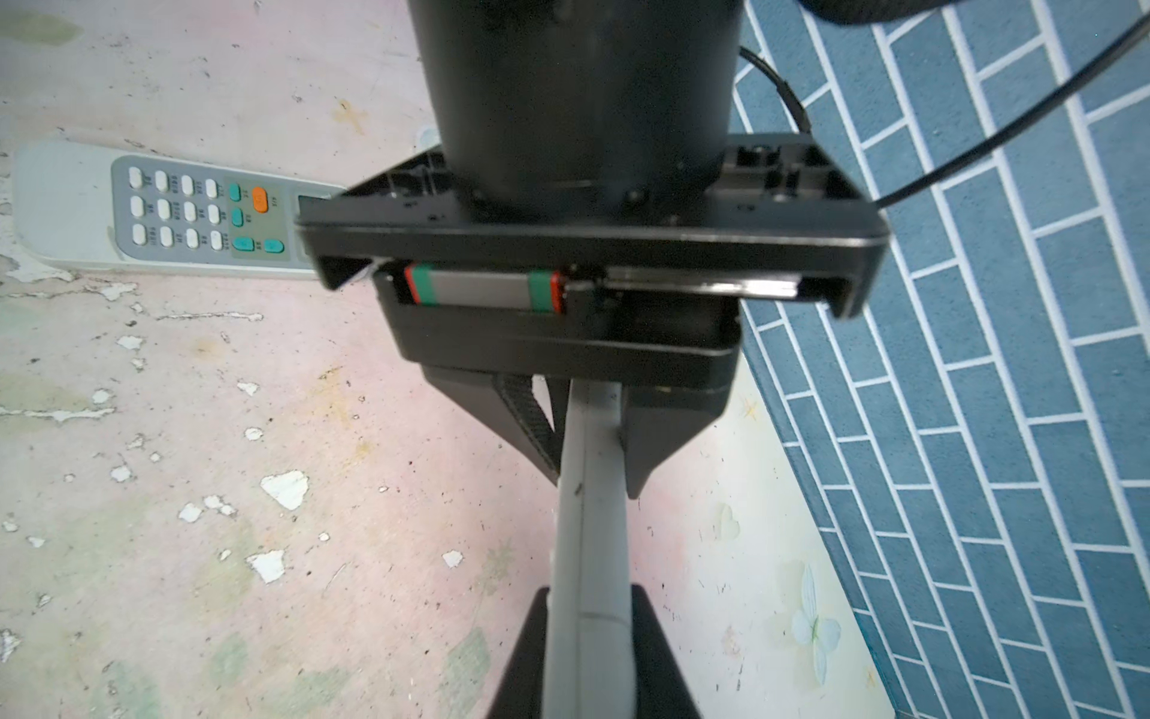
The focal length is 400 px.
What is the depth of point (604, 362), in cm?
7.7
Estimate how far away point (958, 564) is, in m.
0.459
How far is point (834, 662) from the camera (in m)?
0.492
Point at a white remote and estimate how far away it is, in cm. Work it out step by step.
Location: (105, 208)
Endpoints: (163, 272), (181, 160)
Size in the image = √((181 - 163)² + (272 - 160)²) = 113 px
Real size ≈ 5.7 cm
Distance = focal length · real size / size in the image = 400 · 5.7 / 113 = 20.2 cm
